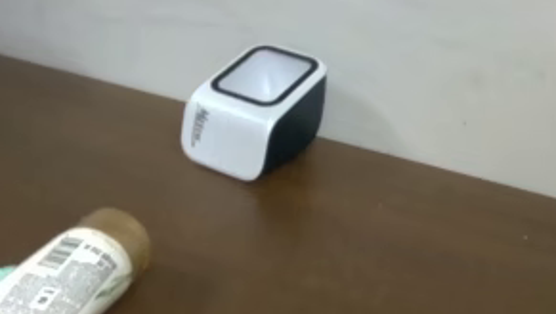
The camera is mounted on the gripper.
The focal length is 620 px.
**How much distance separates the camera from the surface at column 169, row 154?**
Its depth is about 59.9 cm.

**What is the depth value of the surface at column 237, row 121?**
Its depth is about 54.7 cm.

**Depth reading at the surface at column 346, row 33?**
It's roughly 62.6 cm from the lens.

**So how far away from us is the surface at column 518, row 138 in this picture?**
It's roughly 58.7 cm from the lens.

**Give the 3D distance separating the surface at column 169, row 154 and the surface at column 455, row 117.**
Best guess: 27.8 cm.

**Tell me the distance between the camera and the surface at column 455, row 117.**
Estimated at 60.7 cm.

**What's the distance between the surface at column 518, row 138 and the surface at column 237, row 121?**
27.2 cm or so.

